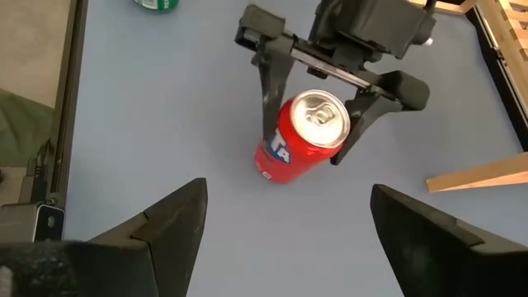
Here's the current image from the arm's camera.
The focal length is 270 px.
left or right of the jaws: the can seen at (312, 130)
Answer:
Right for the can seen at (312, 130).
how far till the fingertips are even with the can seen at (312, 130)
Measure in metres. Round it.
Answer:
0.13 metres more.
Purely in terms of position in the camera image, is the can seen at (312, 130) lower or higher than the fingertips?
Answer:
The can seen at (312, 130) is higher in the camera image.
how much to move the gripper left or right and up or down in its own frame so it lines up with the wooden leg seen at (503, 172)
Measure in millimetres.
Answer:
Aligning the claw with the wooden leg seen at (503, 172) in gripper coordinates takes 262 millimetres to the right and 76 millimetres down.
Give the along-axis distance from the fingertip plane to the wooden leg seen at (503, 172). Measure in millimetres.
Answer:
The wooden leg seen at (503, 172) is 181 millimetres ahead.
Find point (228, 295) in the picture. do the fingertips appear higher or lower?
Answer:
In the picture, the fingertips appear higher than point (228, 295).
